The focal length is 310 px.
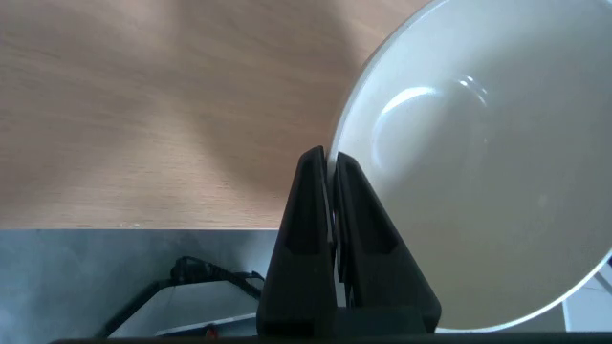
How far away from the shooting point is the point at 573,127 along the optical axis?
6.27 inches

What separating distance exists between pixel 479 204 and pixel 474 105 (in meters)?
0.056

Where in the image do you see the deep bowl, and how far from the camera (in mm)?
[478, 182], 177 mm

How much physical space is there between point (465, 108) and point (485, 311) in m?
0.105

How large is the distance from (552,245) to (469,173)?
0.053 m

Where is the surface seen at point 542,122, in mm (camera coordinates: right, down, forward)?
(128, -28, 166)

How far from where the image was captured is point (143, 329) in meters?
0.634

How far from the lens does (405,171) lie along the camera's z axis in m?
0.173

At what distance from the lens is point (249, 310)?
75.8 cm

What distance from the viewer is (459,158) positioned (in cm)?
17.7

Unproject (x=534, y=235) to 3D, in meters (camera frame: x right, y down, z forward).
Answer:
(0.122, 0.032, 0.164)

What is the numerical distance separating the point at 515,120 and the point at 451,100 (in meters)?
0.038

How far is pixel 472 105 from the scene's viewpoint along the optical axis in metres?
0.172

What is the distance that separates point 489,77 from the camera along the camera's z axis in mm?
164

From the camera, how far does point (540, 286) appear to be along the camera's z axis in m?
0.151
